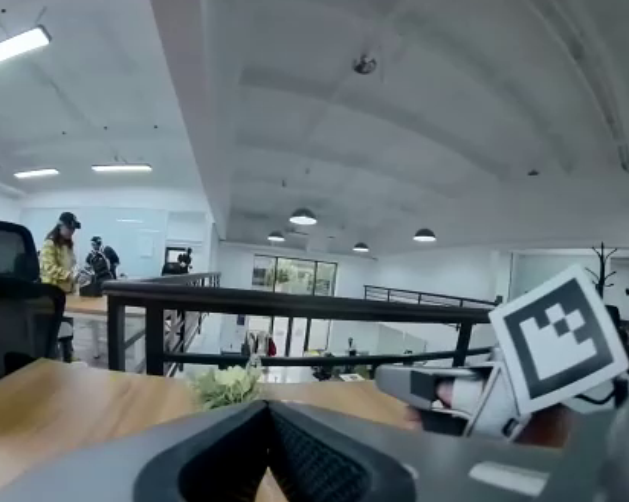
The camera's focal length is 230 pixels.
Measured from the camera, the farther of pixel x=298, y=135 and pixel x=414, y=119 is pixel x=298, y=135.
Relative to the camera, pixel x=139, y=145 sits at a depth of 4.14 meters.
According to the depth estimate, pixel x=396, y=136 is 4.18 meters from the camera.
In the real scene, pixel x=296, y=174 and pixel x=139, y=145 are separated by 3.78 meters, point to point.
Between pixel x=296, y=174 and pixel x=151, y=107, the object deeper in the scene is pixel x=296, y=174.
